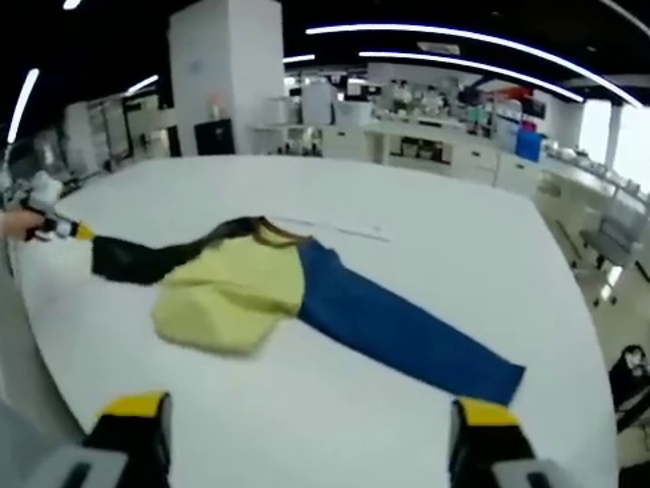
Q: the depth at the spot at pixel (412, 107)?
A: about 5227 millimeters
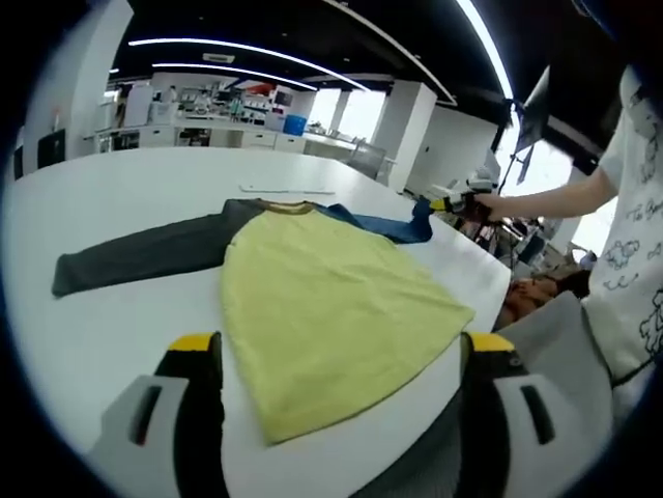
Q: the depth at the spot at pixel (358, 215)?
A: about 585 millimeters
